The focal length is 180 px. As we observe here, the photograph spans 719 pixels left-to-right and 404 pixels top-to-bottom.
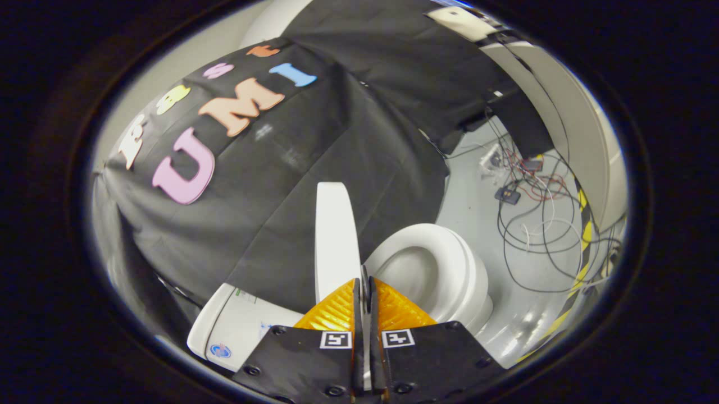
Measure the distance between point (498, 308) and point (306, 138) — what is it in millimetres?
1036

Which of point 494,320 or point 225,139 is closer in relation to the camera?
point 494,320

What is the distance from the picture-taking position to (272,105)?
64.2 cm

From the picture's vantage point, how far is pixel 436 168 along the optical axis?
1.04m

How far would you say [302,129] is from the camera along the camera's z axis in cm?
72.8

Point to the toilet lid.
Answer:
(335, 235)

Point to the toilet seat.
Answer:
(432, 269)

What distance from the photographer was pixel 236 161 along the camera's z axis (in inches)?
23.12

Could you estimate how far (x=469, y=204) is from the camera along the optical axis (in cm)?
77.1

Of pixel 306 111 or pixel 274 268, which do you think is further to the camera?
pixel 306 111

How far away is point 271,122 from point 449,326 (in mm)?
895

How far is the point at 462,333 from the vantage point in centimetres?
5.5

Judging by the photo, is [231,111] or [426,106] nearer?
[231,111]

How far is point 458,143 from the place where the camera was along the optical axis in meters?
1.13

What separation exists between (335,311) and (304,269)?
65.5 cm

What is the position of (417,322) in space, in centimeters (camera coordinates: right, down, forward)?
(2.9, 6.8, 7.6)

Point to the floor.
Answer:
(477, 207)

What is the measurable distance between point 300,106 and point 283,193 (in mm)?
499

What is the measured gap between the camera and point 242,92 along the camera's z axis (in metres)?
0.55

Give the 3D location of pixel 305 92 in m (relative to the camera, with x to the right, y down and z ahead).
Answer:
(-0.297, -0.695, 0.728)
